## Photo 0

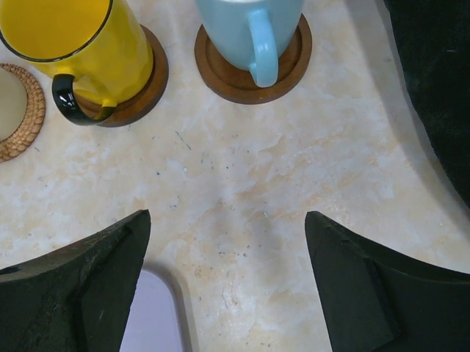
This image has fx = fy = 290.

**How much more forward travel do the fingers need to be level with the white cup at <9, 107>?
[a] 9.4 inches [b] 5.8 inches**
b

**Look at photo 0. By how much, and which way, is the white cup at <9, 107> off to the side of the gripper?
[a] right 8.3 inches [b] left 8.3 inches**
b

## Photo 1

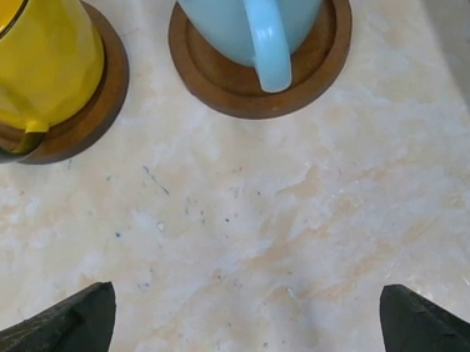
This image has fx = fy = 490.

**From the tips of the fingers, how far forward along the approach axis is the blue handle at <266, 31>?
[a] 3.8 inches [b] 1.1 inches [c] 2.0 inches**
a

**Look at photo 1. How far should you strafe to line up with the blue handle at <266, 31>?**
right 0.3 inches

